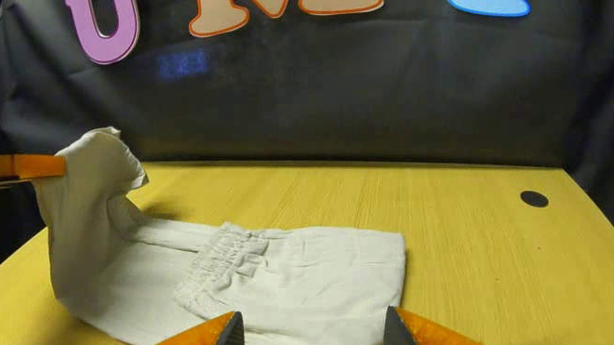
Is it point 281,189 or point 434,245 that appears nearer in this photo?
point 434,245

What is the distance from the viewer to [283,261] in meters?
0.340

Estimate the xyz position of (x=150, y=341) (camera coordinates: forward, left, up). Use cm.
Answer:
(24.2, 17.3, -20.5)

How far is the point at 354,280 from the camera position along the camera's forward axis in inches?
11.59

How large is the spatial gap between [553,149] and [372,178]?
1.431 ft

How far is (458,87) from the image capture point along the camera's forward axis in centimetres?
49.1

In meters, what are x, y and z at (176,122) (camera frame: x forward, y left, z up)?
(0.645, 0.305, 0.138)

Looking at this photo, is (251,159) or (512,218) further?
(251,159)

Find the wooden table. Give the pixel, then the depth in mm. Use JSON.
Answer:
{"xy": [513, 279], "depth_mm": 275}

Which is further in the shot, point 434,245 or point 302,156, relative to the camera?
point 302,156

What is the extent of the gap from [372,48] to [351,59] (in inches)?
1.79

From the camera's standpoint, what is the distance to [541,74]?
43.1cm

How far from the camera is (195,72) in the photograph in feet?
1.854

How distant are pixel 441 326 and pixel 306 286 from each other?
0.666 feet

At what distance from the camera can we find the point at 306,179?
1.947ft

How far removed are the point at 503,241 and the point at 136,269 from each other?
21.32 inches

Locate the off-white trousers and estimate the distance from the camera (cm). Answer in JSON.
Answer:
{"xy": [308, 293], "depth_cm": 28.8}

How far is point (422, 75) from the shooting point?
0.496 metres

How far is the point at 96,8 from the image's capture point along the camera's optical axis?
0.452 metres
